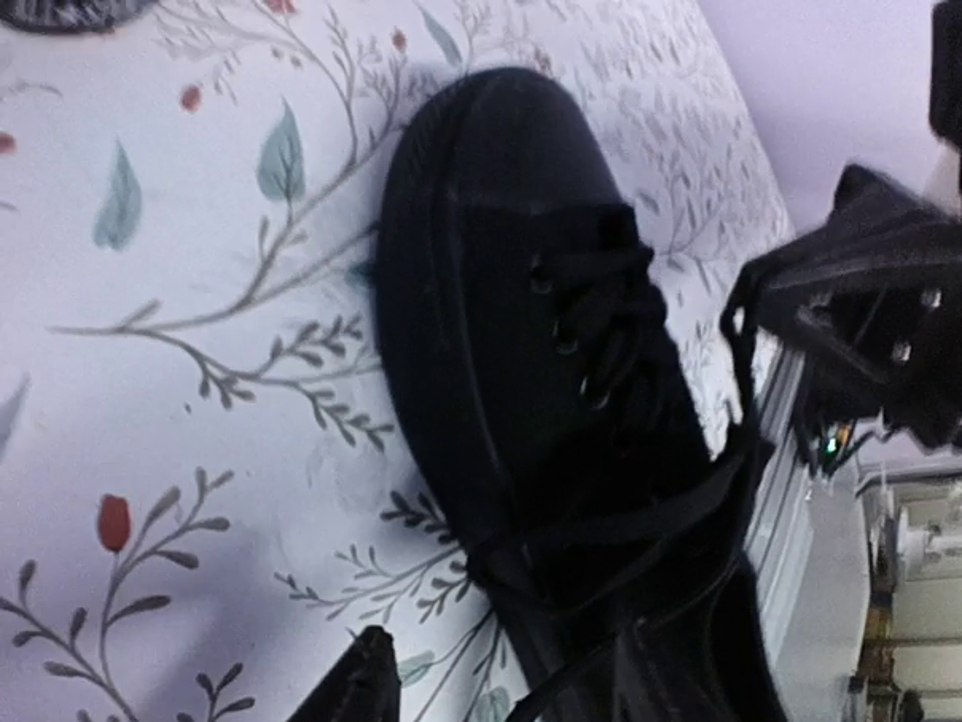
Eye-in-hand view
Sweeping your eyes across from the left edge, would the floral cloth @ (x=217, y=509) be seen after or before the midpoint? before
In a list sorted by decreasing x-coordinate, would an object exactly at the image centre come after or before the floral cloth @ (x=217, y=509)? before
